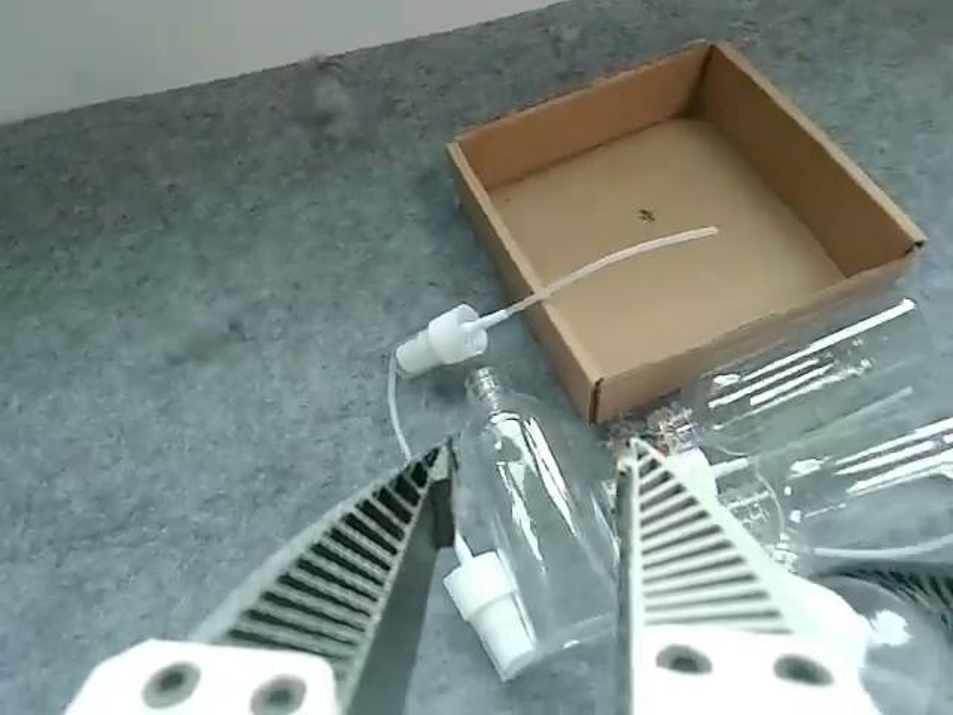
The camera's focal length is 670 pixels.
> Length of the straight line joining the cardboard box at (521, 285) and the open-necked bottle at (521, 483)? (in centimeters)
8.5 cm.
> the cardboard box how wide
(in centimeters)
15.8 cm.
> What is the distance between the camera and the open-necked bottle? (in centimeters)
28.1 cm.
